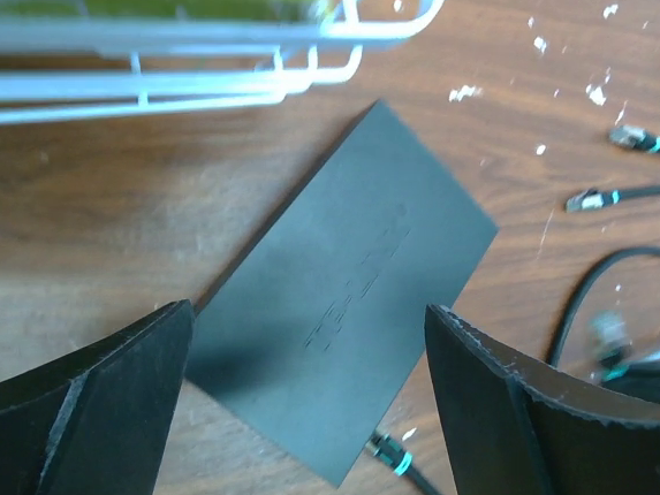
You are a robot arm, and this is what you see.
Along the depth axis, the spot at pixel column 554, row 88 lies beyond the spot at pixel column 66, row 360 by 21.8cm.
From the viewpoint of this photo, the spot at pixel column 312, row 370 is 20.1cm away.
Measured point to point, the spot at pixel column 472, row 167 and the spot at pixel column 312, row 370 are 16.1cm apart.
